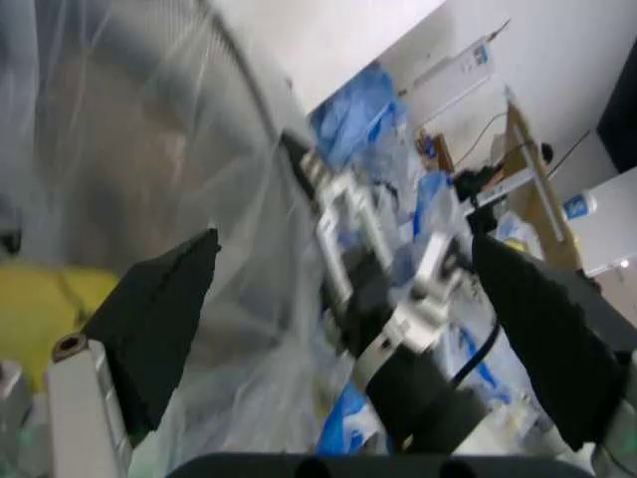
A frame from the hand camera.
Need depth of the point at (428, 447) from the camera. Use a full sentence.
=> Looking through the camera, the point at (428, 447) is about 18 centimeters away.
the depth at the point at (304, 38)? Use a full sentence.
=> The point at (304, 38) is at a depth of 57 centimeters.
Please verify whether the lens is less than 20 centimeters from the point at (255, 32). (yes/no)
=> No.
